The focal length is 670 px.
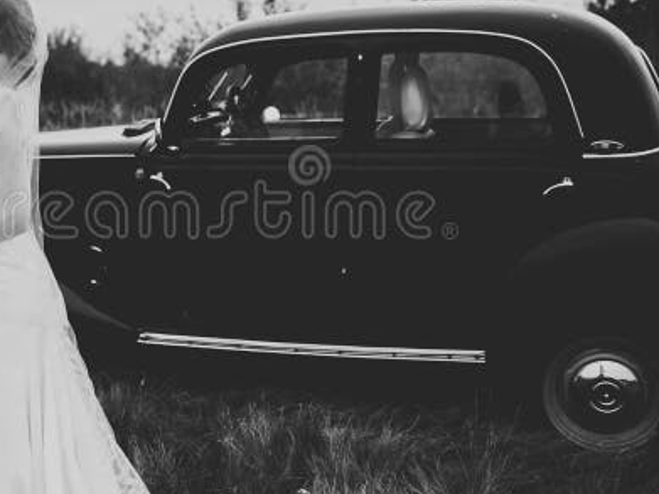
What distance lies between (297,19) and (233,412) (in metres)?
1.98

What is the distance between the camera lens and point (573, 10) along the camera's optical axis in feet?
10.6

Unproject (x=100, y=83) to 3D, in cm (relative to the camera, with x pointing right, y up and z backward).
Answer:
(-429, 307, -1196)

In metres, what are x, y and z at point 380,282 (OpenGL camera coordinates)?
(0.22, -0.16, -3.28)

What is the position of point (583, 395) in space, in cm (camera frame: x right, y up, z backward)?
(106, -62, -321)

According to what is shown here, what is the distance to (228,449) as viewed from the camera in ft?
9.84

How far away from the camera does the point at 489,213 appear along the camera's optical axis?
3126mm

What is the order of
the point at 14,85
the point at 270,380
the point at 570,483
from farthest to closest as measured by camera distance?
1. the point at 270,380
2. the point at 570,483
3. the point at 14,85

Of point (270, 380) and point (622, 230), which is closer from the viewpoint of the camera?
point (622, 230)

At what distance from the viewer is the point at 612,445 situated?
321 cm

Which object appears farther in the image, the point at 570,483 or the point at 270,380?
the point at 270,380

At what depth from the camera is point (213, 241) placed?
11.0ft

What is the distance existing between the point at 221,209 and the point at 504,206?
4.23ft

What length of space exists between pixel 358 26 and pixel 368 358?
1534 millimetres

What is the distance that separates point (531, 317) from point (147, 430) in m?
1.79

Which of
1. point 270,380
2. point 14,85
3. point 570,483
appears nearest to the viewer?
point 14,85

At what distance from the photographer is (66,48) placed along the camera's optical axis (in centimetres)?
1216

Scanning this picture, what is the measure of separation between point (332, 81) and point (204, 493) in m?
10.2

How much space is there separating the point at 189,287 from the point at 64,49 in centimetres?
1048

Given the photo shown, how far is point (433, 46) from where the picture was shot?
3.09m

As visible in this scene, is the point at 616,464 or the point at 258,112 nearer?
the point at 616,464

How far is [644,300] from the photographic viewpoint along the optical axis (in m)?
3.02

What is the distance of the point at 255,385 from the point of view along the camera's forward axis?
372 cm
